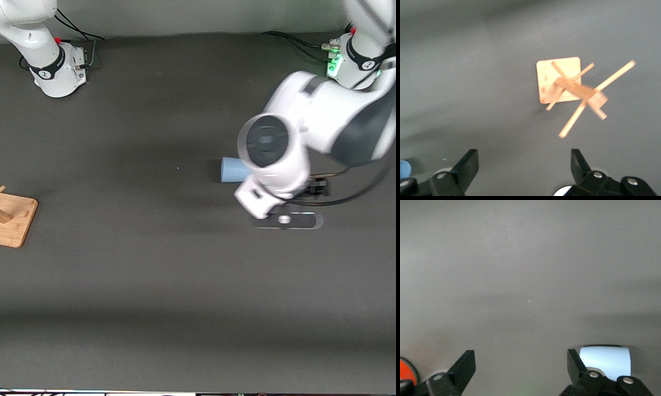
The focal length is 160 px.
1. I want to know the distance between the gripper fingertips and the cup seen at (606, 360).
About 11.3 inches straight-line.
